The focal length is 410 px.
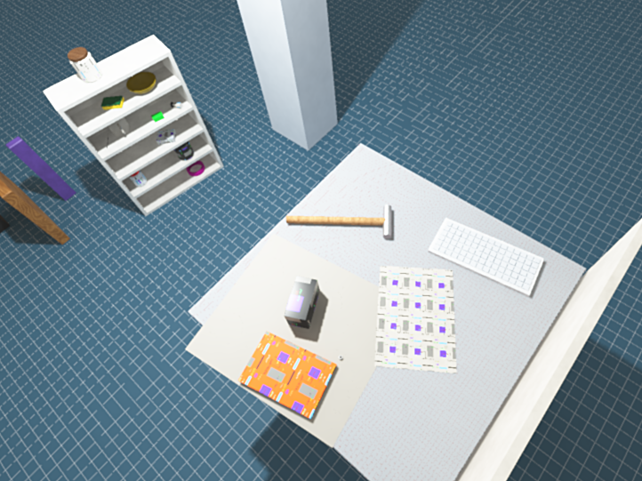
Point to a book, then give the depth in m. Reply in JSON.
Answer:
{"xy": [288, 373], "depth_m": 1.075}

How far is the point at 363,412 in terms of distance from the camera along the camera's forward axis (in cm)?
102.1

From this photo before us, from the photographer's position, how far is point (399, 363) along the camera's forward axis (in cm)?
107.2

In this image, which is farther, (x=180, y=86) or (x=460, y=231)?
(x=180, y=86)

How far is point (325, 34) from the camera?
6.605 ft

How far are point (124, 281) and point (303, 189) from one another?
3.435ft

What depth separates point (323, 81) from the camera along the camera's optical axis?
2.20 m

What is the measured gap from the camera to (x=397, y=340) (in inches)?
43.46

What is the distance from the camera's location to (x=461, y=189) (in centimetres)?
219.7

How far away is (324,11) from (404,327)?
1.54 m

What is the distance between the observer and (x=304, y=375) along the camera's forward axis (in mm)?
1068

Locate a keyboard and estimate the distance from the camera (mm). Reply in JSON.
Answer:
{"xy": [487, 256], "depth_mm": 1187}

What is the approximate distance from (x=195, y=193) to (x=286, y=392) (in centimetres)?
160.4

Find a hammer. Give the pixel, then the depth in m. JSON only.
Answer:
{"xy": [349, 220], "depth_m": 1.289}

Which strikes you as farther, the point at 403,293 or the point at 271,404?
the point at 403,293

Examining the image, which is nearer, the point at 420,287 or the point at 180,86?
the point at 420,287

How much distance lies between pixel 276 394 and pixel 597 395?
137.2 cm

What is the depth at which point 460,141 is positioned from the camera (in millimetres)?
2368

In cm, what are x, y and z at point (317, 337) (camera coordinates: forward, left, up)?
(113.2, 0.8, -26.8)

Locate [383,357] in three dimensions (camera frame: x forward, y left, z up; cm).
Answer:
(108.4, -16.7, -31.2)
